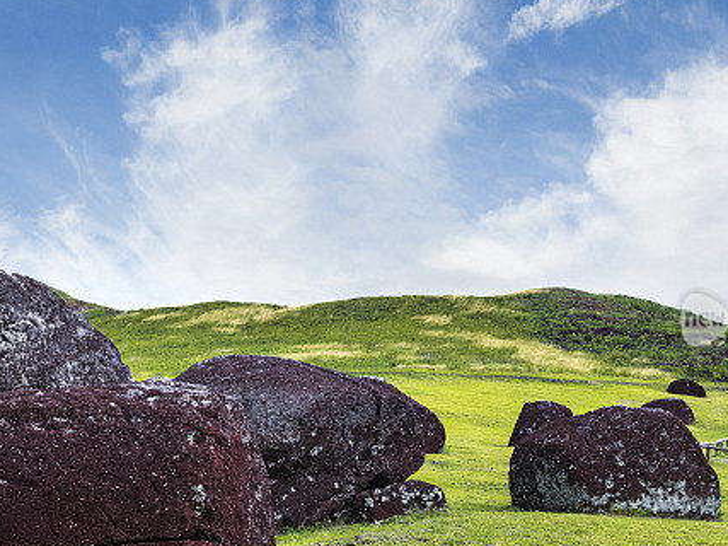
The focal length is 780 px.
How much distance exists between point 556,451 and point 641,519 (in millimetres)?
2567

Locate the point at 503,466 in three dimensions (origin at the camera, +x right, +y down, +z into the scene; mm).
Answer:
(5303, 7381, 28933)

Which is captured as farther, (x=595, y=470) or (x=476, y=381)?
(x=476, y=381)

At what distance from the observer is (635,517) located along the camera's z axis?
17.9m

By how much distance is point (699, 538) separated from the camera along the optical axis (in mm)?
15263

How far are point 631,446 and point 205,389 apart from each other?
1297 cm

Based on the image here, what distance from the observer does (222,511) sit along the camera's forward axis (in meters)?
8.53

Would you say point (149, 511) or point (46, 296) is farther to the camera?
point (46, 296)

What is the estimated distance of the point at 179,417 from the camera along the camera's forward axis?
28.7 feet

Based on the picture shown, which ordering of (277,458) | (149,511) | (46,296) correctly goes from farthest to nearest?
(277,458) > (46,296) > (149,511)

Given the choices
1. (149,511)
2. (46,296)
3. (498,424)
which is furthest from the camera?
(498,424)

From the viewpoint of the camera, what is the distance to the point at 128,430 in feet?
28.2

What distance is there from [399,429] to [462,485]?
6.73 meters

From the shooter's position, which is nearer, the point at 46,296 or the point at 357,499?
the point at 46,296

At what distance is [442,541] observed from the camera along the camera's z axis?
14.8 metres

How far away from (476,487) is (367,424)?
24.3ft

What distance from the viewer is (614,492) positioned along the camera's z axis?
18585 mm

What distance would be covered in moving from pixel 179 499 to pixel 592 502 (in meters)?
13.2

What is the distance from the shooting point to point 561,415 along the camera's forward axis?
32331 mm

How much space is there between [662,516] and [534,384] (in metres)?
48.9

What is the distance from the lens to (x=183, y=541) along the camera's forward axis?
8.24 m

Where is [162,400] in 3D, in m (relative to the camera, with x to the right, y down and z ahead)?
(-2.33, 1.49, 8.97)

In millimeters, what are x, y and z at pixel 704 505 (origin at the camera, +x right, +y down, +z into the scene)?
(8369, 5736, 18588)
